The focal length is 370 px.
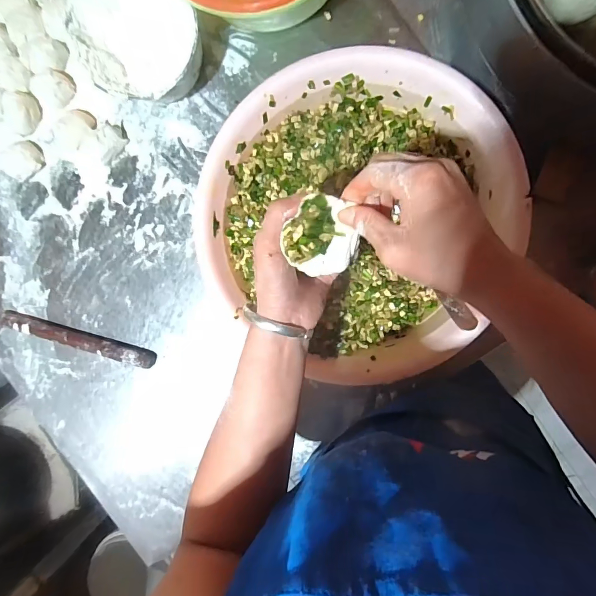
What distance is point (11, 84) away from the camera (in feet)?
1.768

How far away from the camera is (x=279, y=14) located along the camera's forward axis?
49.1cm

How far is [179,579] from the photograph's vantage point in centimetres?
25.9

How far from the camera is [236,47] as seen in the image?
1.697ft

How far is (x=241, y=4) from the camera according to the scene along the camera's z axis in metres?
0.410

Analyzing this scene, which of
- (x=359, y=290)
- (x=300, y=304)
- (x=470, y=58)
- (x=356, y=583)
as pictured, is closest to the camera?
(x=356, y=583)

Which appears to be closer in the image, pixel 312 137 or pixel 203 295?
pixel 312 137

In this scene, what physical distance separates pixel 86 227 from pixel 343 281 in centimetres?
41.6

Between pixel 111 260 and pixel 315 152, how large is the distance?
359mm

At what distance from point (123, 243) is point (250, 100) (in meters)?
0.305

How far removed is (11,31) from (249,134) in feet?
1.359

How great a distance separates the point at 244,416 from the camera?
308 mm

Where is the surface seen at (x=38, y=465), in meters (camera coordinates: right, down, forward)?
(-0.792, 0.512, 1.128)

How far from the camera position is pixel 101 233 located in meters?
0.572

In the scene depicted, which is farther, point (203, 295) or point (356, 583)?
point (203, 295)

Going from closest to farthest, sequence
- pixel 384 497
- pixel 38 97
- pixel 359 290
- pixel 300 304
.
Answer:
pixel 384 497 < pixel 300 304 < pixel 359 290 < pixel 38 97

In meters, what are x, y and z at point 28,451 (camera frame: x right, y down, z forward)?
(-0.811, 0.462, 1.111)

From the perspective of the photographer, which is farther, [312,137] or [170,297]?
[170,297]

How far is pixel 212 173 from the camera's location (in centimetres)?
42.0

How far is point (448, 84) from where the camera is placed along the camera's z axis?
38.2cm

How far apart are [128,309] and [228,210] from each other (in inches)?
10.09

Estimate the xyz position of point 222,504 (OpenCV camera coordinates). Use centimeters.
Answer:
(-6.0, 16.6, 29.7)

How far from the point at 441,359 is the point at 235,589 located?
0.949ft
